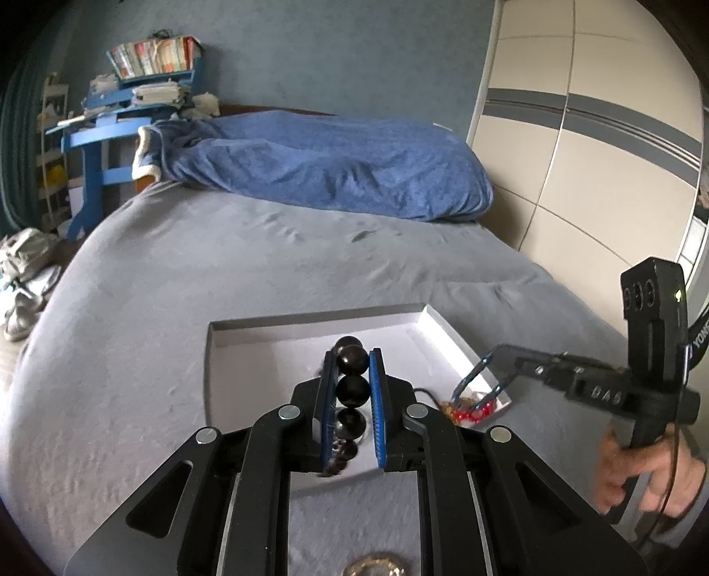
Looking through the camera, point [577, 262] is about 1035mm away.
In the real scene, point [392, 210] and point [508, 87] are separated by 1527mm, point to point.
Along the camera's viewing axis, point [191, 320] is 306mm out.
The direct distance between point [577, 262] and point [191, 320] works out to 1537mm.
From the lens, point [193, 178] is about 731mm away.
